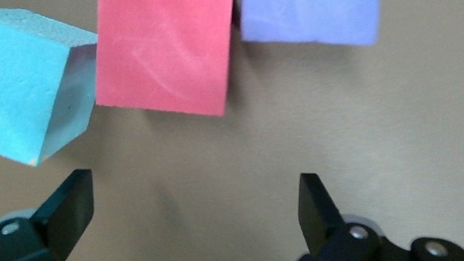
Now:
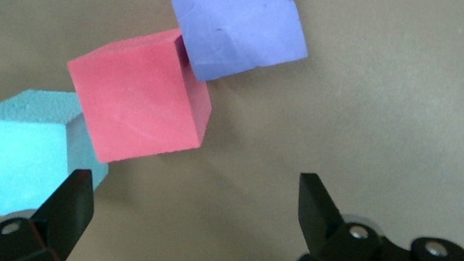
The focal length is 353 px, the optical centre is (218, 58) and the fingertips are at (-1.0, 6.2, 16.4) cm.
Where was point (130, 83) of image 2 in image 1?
[166, 18]
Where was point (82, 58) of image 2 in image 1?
out of view
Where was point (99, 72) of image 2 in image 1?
out of view
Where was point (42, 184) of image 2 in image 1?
[16, 112]
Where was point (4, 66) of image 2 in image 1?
out of view
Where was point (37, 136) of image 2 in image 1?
[31, 52]
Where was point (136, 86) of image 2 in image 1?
[171, 24]
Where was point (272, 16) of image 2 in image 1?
out of view
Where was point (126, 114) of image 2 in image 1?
[148, 54]
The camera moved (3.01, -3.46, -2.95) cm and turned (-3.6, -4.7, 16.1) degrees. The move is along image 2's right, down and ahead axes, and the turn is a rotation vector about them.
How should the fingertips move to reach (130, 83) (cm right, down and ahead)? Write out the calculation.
In image 1: (166, 18)
Lens distortion: small
With the camera's turn undone = (166, 18) rotated by (3.6, 4.7, -16.1) degrees = (183, 8)
Disparity in y = 8 − 83 = -75 px
Pixels from centre = 8 − 58 = -50 px
Depth = (focal length × move down − pixels from centre × move ahead) ÷ disparity = (353 × (-3.46) − (-50) × (-2.95)) ÷ (-75) = (-1221.38 − 147.5) ÷ (-75) = -1368.88 ÷ (-75) = 18.3 cm
Right of the camera = (x − centre x) × depth ÷ focal length = (130 − 218) × 18.3 ÷ 353 = -4.6 cm
Down from the camera = (y − centre y) × depth ÷ focal length = (83 − 58) × 18.3 ÷ 353 = 1.3 cm
Offset = (right, down, depth) − fingertips = (-4.6, 1.3, 18.3) − (-1.0, 6.2, 16.4) = (-3.6, -4.9, 1.9) cm
Is that point where the fingertips would close? no
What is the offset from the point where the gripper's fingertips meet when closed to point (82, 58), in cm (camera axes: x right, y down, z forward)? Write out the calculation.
In image 1: out of view, so can't triangulate
Depth ≈ 18.4 cm
Right of the camera = (x − centre x) × depth ÷ focal length = (82 − 218) × 18.4 ÷ 353 = -7.1 cm
Down from the camera = (y − centre y) × depth ÷ focal length = (58 − 58) × 18.4 ÷ 353 = 0.0 cm
Offset = (right, down, depth) − fingertips = (-7.1, 0.0, 18.4) − (-1.0, 6.2, 16.4) = (-6.1, -6.2, 2.0) cm
Is that point where the fingertips would close? no
